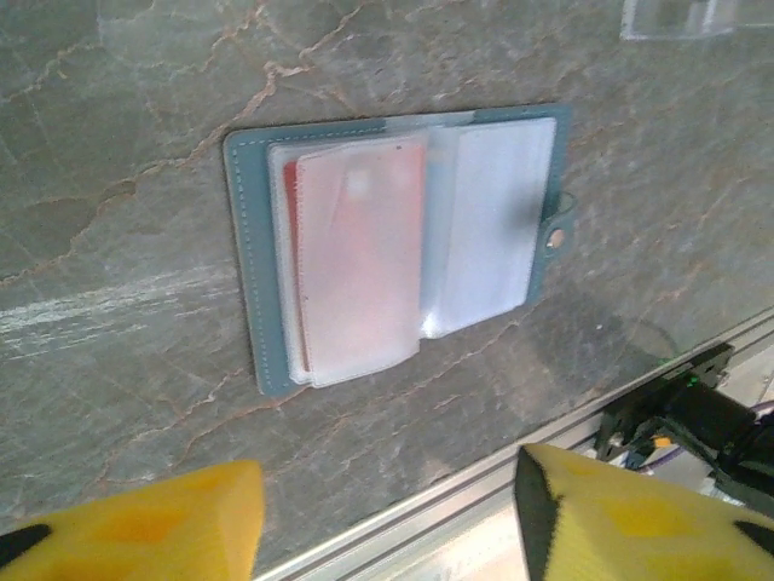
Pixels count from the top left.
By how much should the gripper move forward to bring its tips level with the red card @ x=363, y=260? 9.6 cm.
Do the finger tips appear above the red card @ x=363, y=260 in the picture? No.
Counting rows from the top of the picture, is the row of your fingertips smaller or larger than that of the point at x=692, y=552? Smaller.
